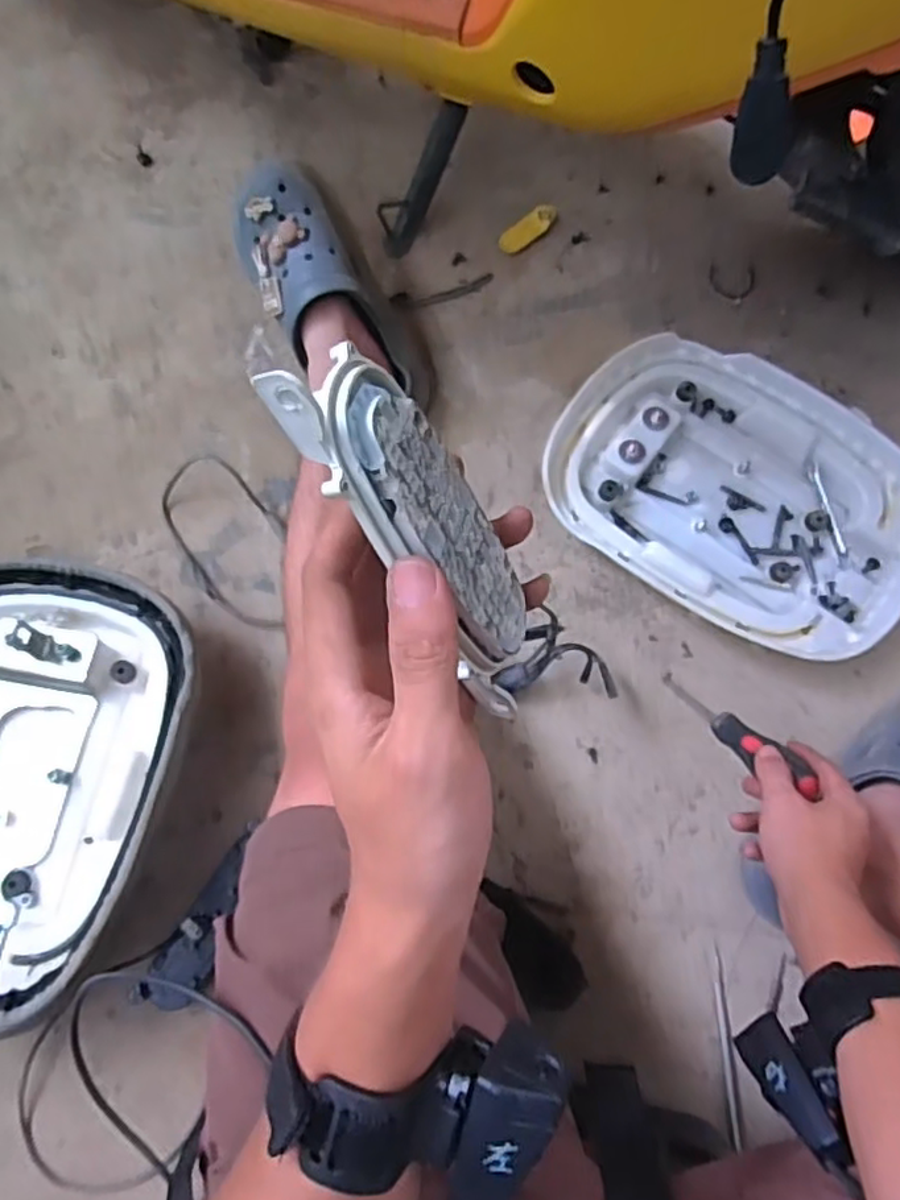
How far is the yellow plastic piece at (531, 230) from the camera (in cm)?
87.5
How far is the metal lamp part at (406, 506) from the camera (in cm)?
26.3
